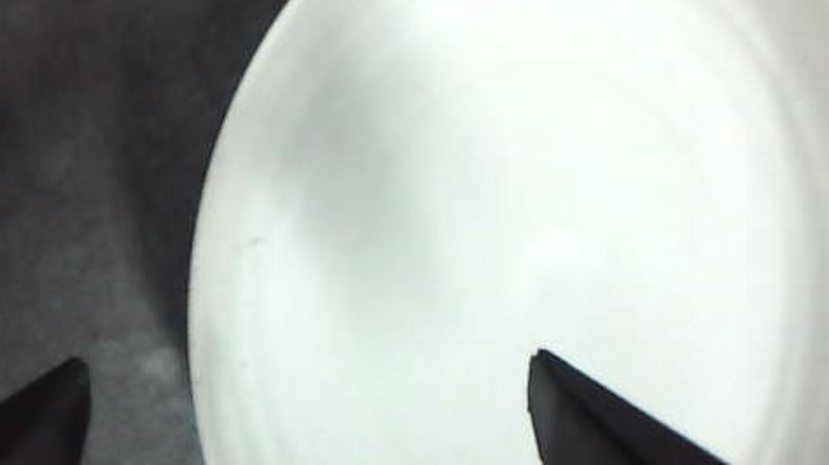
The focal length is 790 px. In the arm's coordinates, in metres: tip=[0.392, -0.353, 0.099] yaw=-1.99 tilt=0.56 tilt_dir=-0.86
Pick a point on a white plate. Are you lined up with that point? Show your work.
White plate: at (550, 114)
Going straight down, the gripper lands at: (259, 357)
Offset right in the picture ≈ 0.081 m
Offset up in the picture ≈ 0.060 m
Picture right, in the arm's axes = (cos(yaw), sin(yaw)) = (cos(-1.99), sin(-1.99)) = (-0.407, -0.913)
Picture up, in the arm's axes = (-sin(yaw), cos(yaw)) = (0.913, -0.407)
Move = offset right · picture right + offset up · picture up = 0.081 · (-0.407, -0.913) + 0.060 · (0.913, -0.407) = (0.022, -0.098) m
Target = tip + move = (0.392, -0.353) + (0.022, -0.098) = (0.414, -0.451) m
Distance to move = √(0.022² + (-0.098)²) = 0.100 m
Lined up (within 0.02 m)? 0.100 ≥ 0.02, so no
